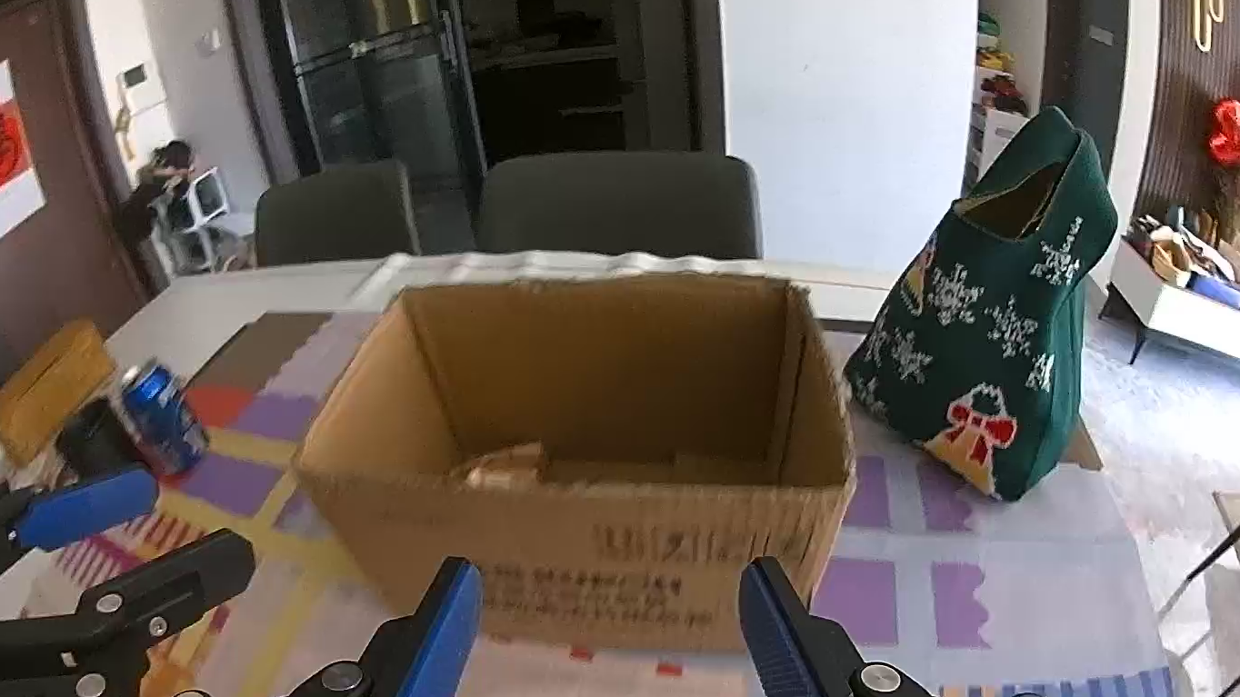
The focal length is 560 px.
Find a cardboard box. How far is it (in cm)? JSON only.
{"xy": [609, 444], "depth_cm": 37.9}
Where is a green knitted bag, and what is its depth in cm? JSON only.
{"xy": [967, 363], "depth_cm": 29.5}
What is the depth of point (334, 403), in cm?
24.6
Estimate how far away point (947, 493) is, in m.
0.342
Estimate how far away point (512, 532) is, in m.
0.213
